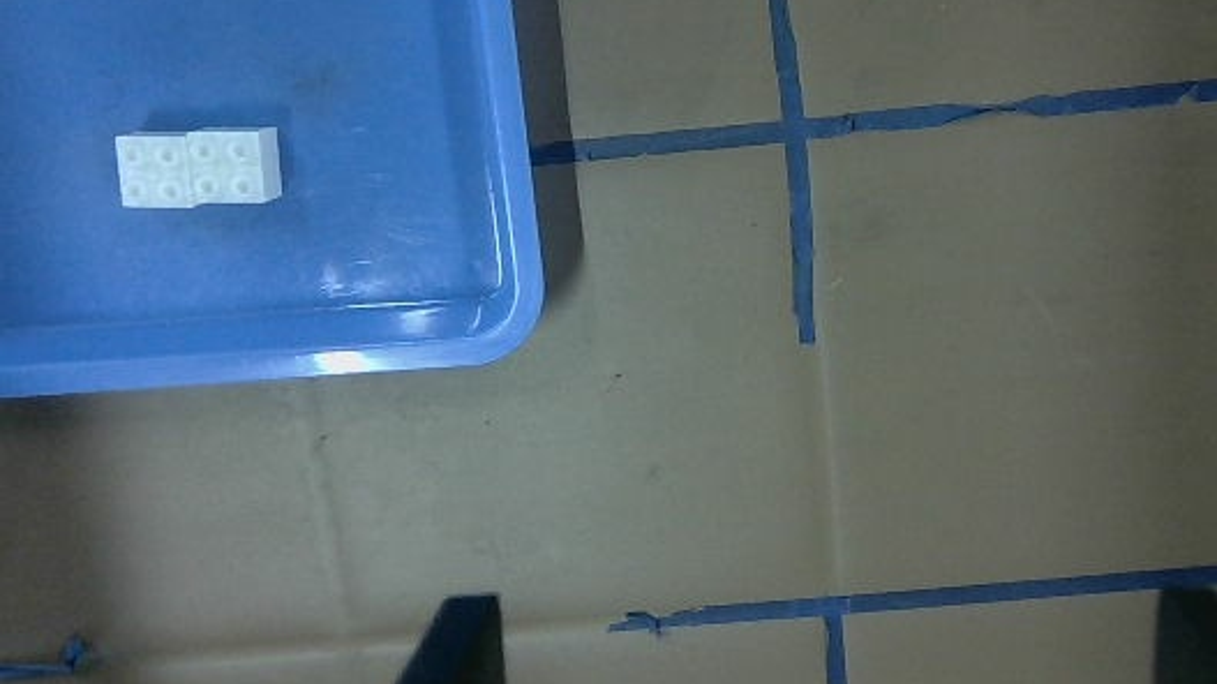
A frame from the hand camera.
Prompt: Tell me the distance from the viewpoint to the block @ (151, 158). Answer in centimeters.
Response: 46.8

Prompt: teleop here, will the block @ (151, 158) fit between the pads at 5.6 cm open?
Response: Yep.

